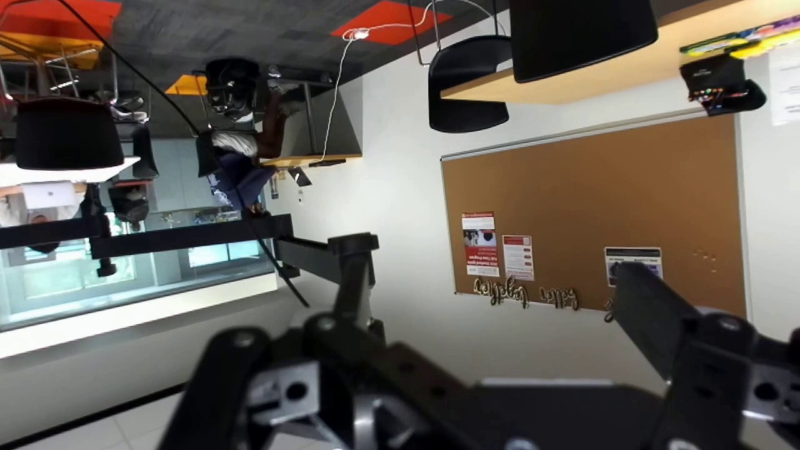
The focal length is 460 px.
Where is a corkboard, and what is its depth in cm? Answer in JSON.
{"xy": [632, 188], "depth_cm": 233.7}
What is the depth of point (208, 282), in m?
5.350
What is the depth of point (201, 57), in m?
3.287
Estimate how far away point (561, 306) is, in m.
2.761
